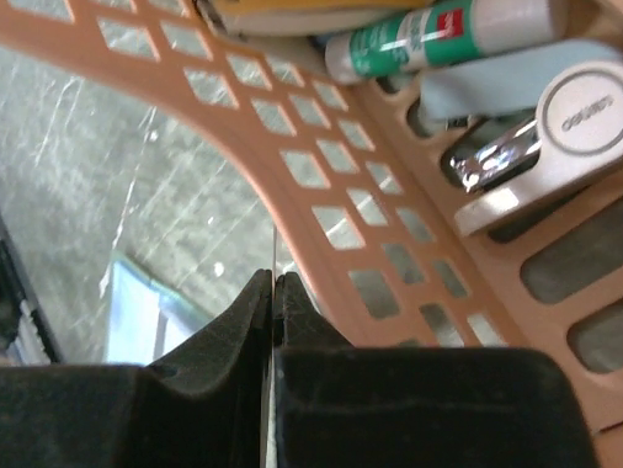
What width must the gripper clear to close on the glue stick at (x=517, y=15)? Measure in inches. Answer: 0.8 in
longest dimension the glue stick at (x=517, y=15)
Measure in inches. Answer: 3.3 in
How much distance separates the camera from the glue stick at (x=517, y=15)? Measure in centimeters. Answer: 14.1 cm
